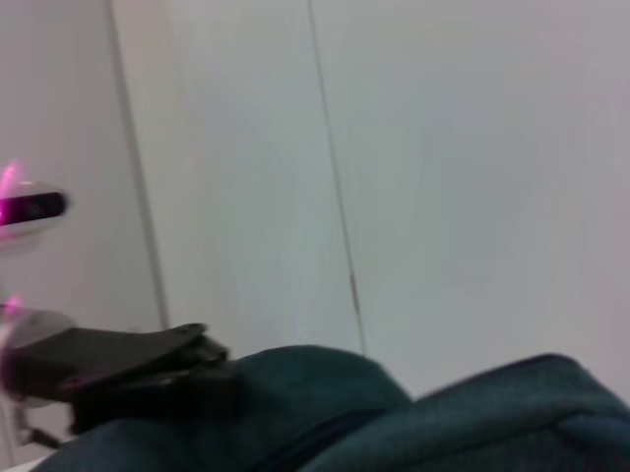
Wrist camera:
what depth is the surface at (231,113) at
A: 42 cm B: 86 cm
B
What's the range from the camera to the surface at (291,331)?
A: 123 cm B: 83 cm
B
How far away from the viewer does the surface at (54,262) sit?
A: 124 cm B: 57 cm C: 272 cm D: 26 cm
A
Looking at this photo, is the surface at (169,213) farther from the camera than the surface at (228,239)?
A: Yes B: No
A
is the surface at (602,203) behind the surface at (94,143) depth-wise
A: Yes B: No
B
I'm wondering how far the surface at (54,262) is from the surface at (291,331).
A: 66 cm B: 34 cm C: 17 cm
A
